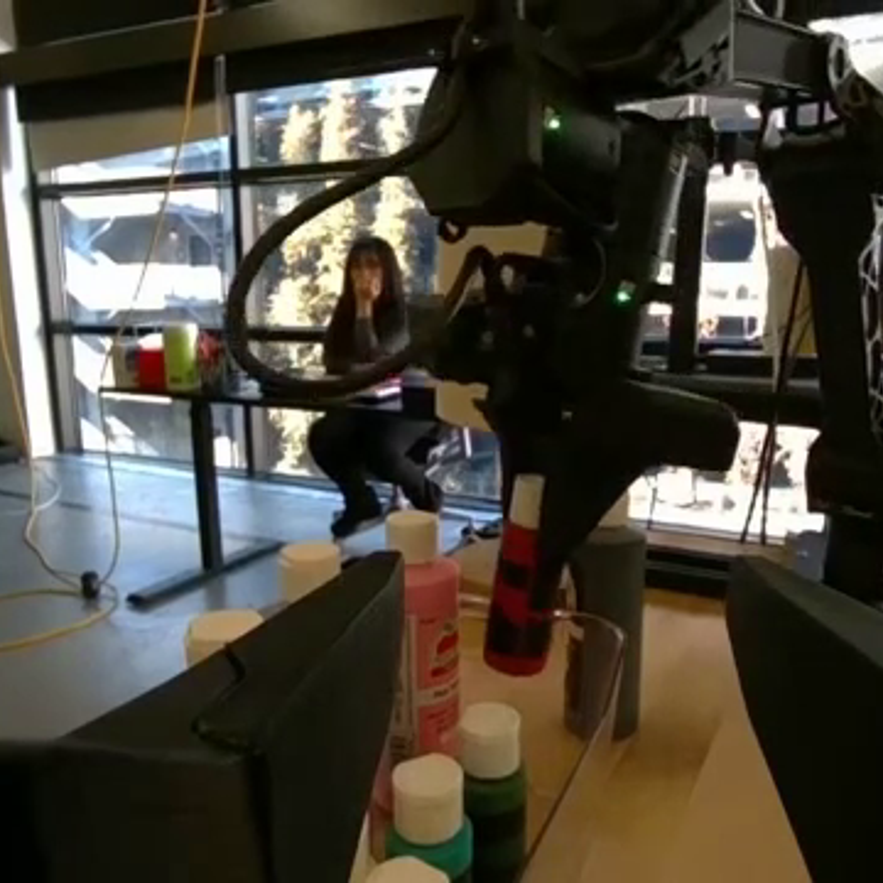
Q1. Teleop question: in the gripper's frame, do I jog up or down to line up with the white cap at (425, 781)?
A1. down

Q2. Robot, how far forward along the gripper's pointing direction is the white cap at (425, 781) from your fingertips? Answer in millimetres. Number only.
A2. 143

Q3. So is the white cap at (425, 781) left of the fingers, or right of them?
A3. left

